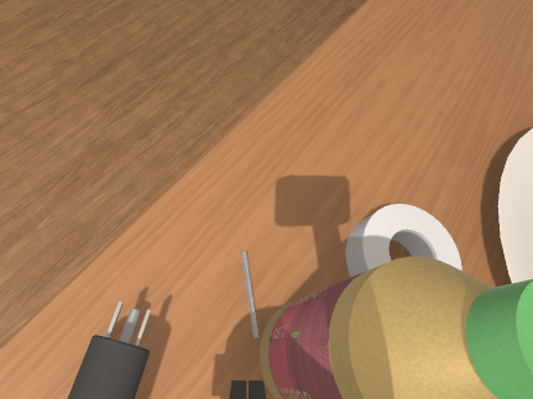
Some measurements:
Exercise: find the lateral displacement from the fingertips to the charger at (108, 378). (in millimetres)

left 54

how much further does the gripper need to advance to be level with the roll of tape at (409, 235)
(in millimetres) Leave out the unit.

113

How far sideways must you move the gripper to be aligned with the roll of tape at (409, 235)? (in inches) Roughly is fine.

right 4

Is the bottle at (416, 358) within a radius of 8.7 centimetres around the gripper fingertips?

Yes.

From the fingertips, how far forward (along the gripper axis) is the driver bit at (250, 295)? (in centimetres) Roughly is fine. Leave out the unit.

8

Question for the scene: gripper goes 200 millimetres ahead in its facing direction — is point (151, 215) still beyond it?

No.

